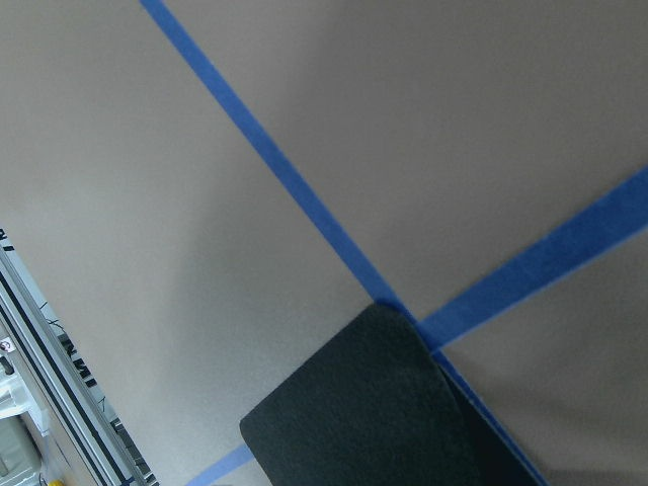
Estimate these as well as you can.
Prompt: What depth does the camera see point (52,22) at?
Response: 25.5 cm

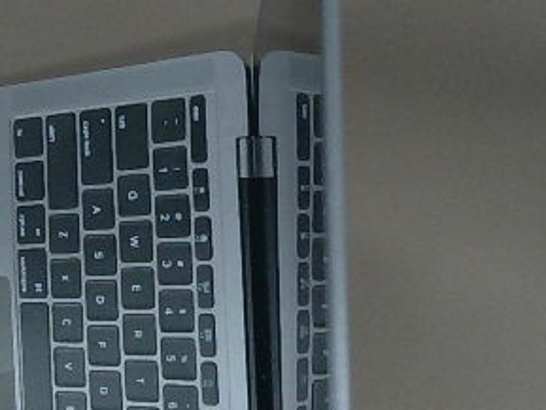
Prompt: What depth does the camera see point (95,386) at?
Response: 41.8 cm

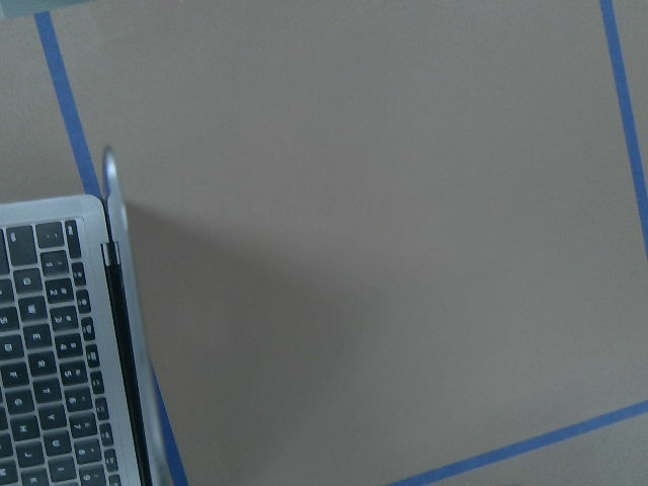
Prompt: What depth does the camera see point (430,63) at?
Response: 35.0 cm

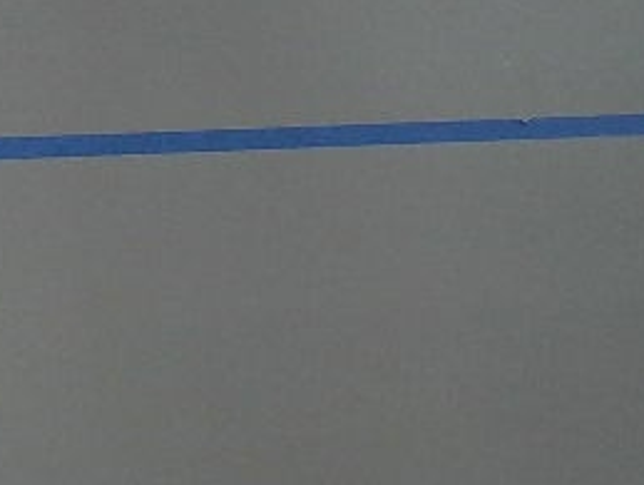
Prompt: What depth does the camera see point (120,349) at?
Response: 49.2 cm

